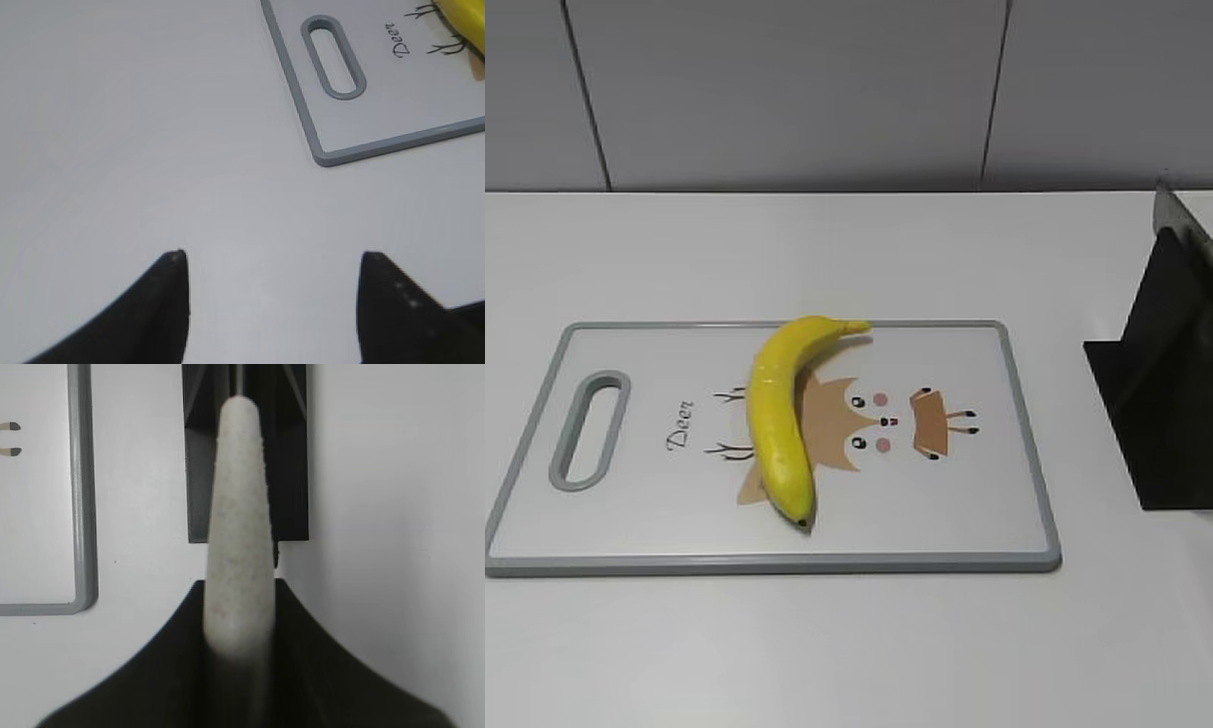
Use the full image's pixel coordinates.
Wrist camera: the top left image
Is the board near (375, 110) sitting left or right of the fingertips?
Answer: right
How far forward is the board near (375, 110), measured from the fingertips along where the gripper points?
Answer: 29.5 centimeters
